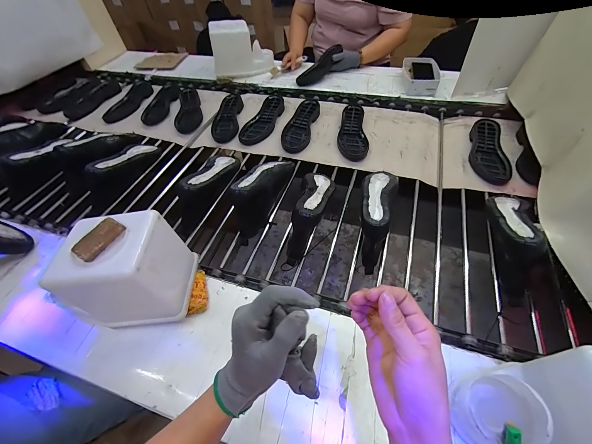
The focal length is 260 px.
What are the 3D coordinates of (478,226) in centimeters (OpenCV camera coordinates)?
(44.3, 1.2, 64.0)

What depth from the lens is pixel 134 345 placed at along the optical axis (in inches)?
19.04

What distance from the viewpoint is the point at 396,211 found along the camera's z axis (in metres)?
0.824

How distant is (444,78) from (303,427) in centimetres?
110.0

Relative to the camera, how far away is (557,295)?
1.466 ft

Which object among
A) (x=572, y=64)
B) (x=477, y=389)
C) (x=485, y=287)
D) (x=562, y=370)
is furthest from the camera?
(x=572, y=64)

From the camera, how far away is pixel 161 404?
425 millimetres

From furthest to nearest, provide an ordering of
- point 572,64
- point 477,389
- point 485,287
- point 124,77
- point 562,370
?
1. point 124,77
2. point 572,64
3. point 485,287
4. point 477,389
5. point 562,370

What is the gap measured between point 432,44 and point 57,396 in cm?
232.1

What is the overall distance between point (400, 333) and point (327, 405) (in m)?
0.264

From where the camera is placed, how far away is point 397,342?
0.227 meters

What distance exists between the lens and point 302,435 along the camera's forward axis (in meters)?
0.388

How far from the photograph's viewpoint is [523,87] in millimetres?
804

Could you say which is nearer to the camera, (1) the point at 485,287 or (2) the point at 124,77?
(1) the point at 485,287

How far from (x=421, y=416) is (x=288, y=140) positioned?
2.620 feet

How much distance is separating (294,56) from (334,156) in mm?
597

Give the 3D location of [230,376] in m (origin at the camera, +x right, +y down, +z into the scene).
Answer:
(-0.066, 0.154, 0.264)

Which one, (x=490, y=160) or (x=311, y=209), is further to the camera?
(x=490, y=160)

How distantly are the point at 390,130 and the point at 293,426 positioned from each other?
2.821ft

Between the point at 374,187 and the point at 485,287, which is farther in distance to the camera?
the point at 374,187

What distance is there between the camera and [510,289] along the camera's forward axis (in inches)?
19.80

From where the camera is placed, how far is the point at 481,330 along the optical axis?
0.488m

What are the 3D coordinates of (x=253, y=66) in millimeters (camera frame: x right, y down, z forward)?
(-176, -648, 1096)
